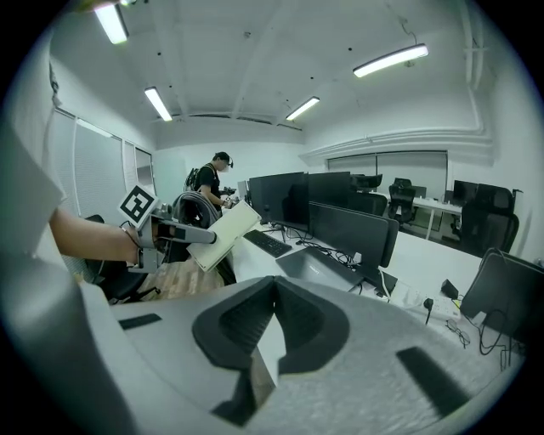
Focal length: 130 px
I want to know how far the spot at x=230, y=176 is from the camera.
A. 1.14 meters
B. 4.00 meters
C. 0.61 meters
D. 2.14 meters
B. 4.00 meters

Camera-to-case at x=223, y=235 range?
A. 0.69 meters
B. 1.14 meters
C. 0.25 meters
D. 0.41 meters
C. 0.25 meters

is the spot at x=321, y=217 further away than 0.42 meters from cam
A. Yes
B. No
A. Yes

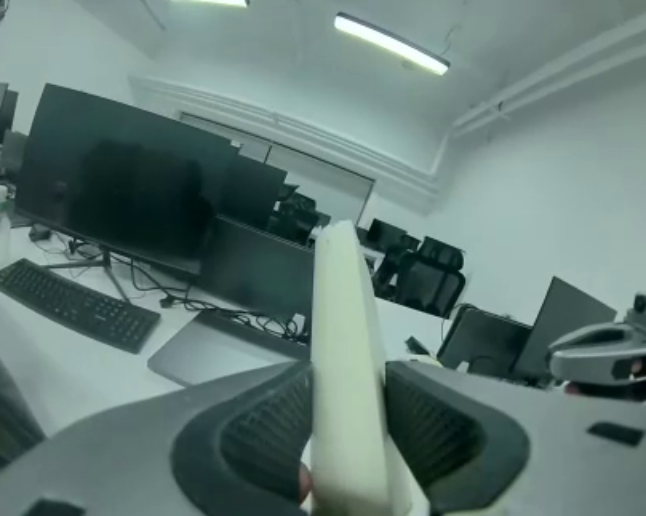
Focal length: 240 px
I want to know how far the spot at x=419, y=251 is from the camera.
A. 2.39 meters
B. 1.57 meters
B. 1.57 meters

Camera-to-spot at x=290, y=114 range?
A. 3.06 meters
B. 1.94 meters
A. 3.06 meters

is the case at x=346, y=358 further away than 0.19 meters from cam
A. Yes
B. No
B. No

